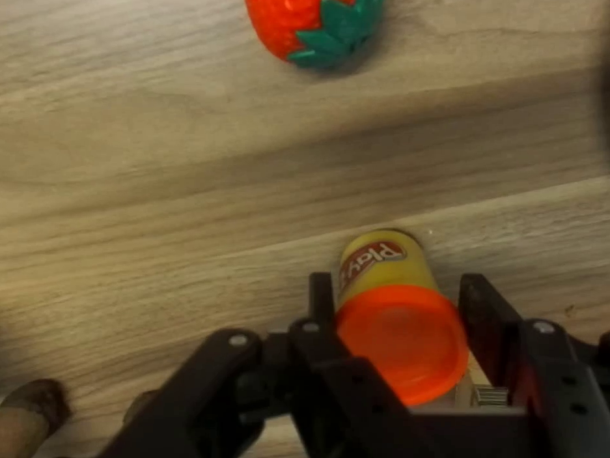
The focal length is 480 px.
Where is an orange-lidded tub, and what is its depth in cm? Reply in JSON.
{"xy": [397, 318], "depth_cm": 15.4}
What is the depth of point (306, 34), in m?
0.138
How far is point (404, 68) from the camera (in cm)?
17.9
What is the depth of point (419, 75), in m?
0.179
